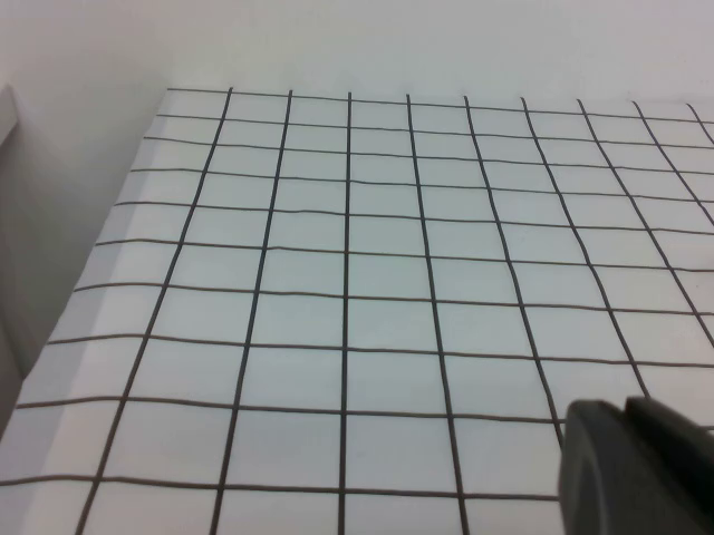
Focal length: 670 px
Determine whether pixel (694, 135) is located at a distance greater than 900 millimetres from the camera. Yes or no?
No

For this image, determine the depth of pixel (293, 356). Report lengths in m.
Approximately 0.359 metres

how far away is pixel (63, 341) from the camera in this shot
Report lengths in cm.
Approximately 35.6 centimetres

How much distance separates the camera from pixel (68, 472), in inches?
Approximately 11.7 inches

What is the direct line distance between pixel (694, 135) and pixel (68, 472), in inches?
Approximately 22.0 inches

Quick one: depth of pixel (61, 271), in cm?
Approximately 71.3 centimetres

